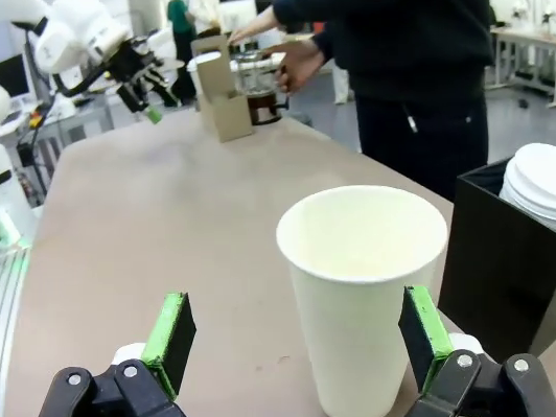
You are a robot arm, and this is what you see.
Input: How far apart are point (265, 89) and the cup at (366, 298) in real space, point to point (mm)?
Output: 781 millimetres
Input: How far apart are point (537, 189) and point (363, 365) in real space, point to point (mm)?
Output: 172 millimetres
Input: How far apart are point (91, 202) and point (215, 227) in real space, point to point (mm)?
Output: 296 millimetres
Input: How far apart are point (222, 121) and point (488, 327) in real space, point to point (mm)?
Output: 678 millimetres
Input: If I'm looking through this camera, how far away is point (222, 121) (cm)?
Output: 81.2 centimetres
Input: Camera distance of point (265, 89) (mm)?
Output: 874 millimetres
